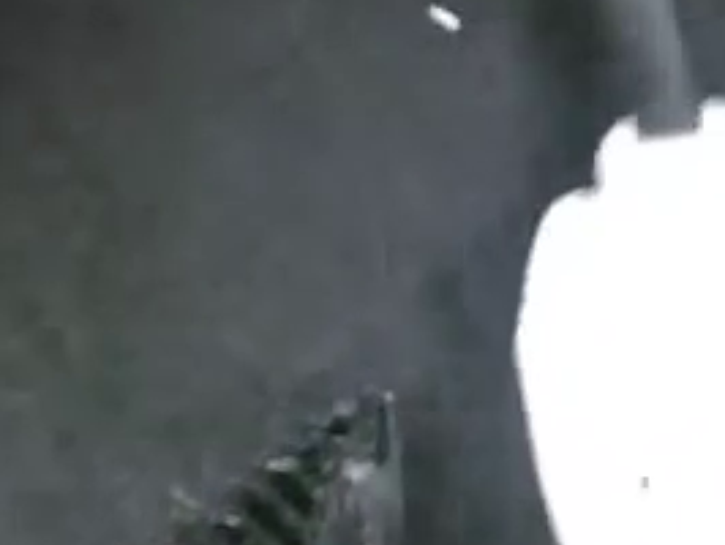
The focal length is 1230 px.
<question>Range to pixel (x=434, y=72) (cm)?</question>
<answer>Maybe 10.6 centimeters.</answer>
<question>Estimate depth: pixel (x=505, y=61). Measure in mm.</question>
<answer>About 105 millimeters from the camera.</answer>
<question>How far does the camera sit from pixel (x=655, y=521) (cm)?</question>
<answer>Pixel (x=655, y=521) sits about 9.7 centimeters away.</answer>
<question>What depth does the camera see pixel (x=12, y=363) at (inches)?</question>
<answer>Roughly 5.1 inches from the viewpoint.</answer>
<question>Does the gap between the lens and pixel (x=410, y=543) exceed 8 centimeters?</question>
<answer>yes</answer>
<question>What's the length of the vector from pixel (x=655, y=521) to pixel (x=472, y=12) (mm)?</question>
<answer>About 44 millimeters, straight-line.</answer>
